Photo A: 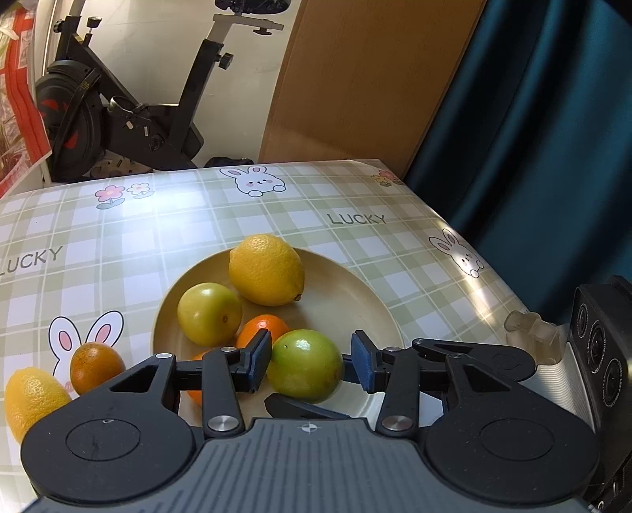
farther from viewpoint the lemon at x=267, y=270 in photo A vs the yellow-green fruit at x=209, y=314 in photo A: The lemon
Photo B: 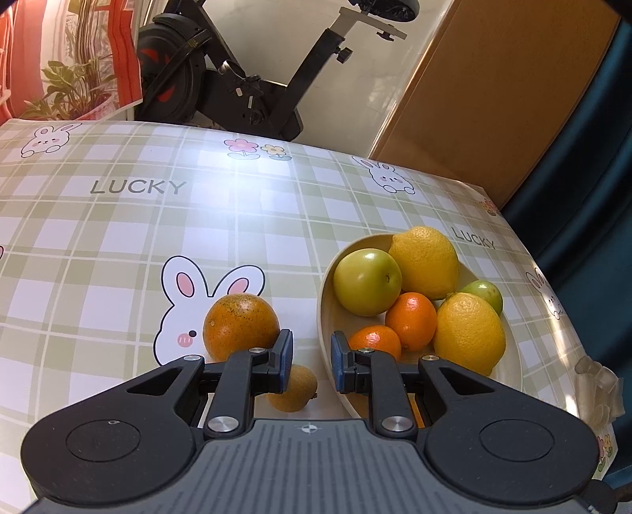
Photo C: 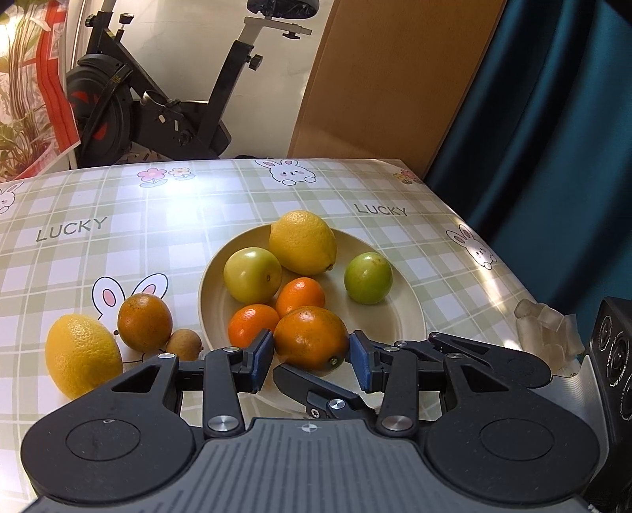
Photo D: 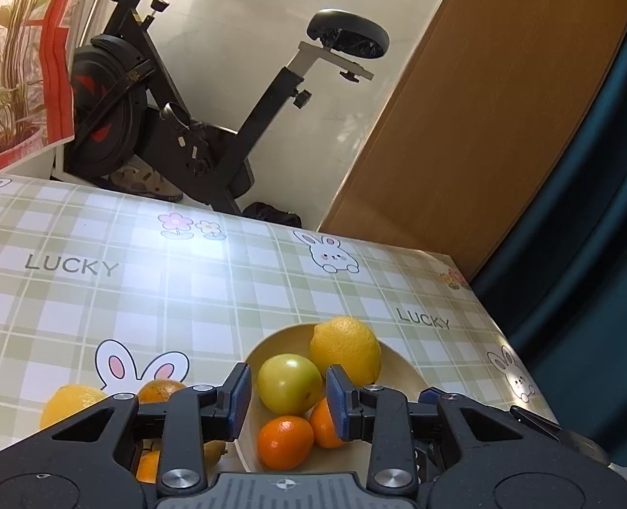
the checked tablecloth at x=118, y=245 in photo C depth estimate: 25 cm
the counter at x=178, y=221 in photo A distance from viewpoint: 30 cm
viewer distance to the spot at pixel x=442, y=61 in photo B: 39 cm
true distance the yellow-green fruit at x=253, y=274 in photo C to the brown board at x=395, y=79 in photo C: 49 cm
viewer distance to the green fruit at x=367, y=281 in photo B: 18 cm
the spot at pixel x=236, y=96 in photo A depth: 108 cm
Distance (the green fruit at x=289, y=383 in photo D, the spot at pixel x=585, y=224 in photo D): 57 cm
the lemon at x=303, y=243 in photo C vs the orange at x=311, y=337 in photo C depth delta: 11 cm
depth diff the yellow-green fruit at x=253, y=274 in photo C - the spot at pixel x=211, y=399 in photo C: 15 cm
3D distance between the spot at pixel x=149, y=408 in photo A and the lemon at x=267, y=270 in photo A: 16 cm
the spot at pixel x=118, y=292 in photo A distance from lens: 22 cm
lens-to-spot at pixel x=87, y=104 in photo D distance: 92 cm
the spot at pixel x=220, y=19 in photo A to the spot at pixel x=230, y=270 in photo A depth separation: 34 cm
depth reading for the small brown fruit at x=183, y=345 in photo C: 18 cm
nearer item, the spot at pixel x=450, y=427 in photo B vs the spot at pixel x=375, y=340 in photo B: The spot at pixel x=450, y=427 in photo B
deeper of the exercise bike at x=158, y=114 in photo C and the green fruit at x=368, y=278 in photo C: The exercise bike
